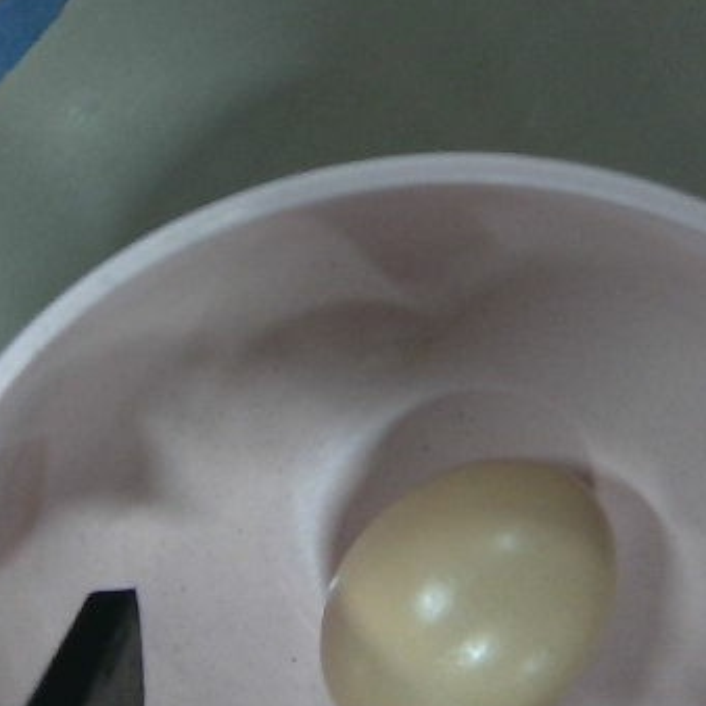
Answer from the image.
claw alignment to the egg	right by 0.3 in, up by 0.1 in
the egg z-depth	6.3 in
